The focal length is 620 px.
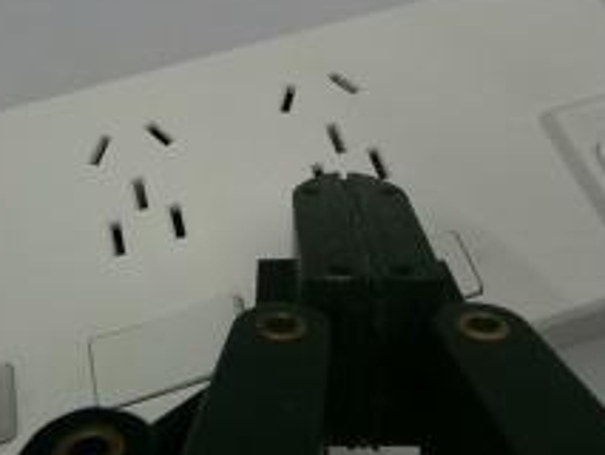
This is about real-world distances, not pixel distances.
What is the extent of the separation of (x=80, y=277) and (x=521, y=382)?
0.089 meters

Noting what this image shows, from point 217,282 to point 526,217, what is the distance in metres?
0.062

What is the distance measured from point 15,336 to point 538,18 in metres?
0.136

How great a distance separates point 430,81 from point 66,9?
0.398 feet

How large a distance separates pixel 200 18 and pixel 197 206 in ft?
0.277

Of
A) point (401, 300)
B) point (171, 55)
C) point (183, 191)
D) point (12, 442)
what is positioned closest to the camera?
point (401, 300)

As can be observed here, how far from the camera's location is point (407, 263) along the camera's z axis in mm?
78

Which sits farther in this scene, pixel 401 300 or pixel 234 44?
pixel 234 44

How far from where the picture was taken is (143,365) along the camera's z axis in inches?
4.42

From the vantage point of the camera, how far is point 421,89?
5.46 inches

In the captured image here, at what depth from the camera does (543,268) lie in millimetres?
118

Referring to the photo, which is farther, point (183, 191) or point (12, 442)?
point (183, 191)

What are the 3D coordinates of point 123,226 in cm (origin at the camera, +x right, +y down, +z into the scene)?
(-3.7, 0.0, 12.6)

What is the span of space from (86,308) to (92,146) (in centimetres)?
3.8

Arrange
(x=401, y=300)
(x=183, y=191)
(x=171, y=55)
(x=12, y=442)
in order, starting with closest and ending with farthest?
1. (x=401, y=300)
2. (x=12, y=442)
3. (x=183, y=191)
4. (x=171, y=55)

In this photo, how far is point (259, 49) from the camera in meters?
0.147

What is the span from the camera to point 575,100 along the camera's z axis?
0.136m

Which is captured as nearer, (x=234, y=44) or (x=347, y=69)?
(x=347, y=69)

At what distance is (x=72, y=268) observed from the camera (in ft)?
0.401

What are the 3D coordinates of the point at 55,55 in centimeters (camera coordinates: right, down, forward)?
(-7.5, -5.2, 18.1)

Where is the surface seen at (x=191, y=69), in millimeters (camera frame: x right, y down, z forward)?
(-27, -38, 145)

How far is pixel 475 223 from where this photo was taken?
0.123 metres

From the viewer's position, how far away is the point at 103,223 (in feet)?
0.415
